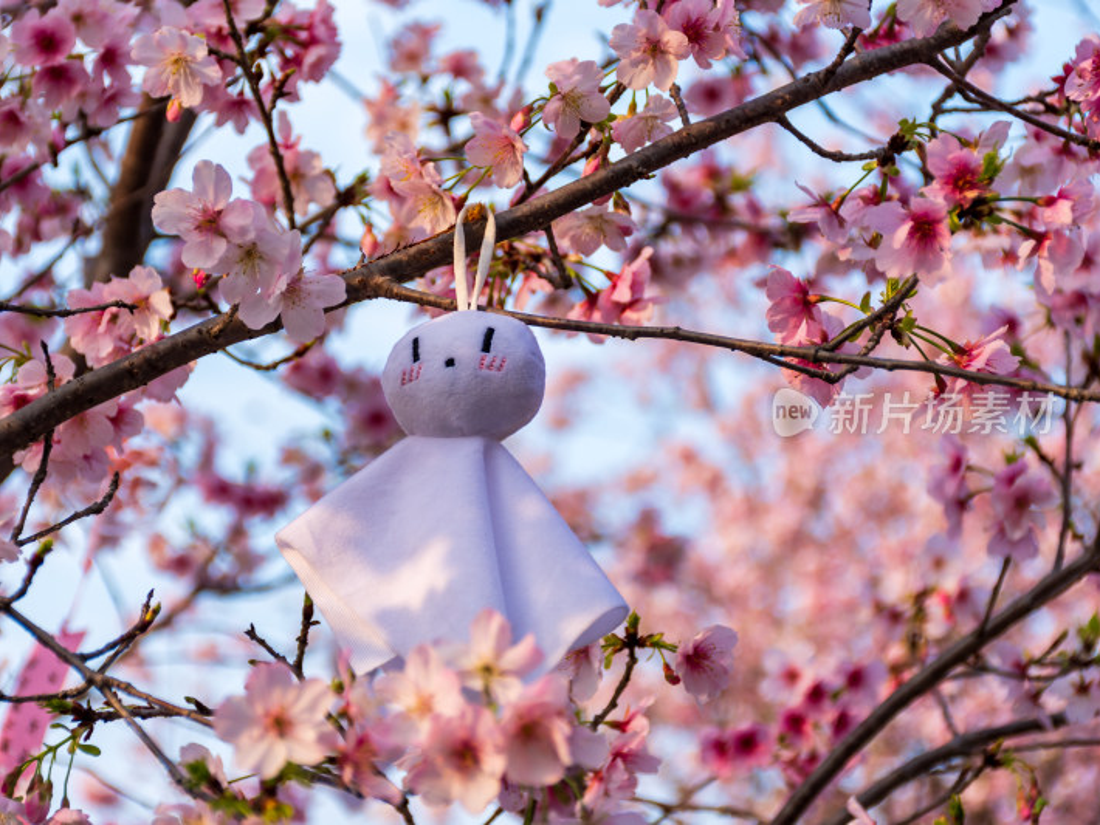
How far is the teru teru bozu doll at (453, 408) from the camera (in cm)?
108.9
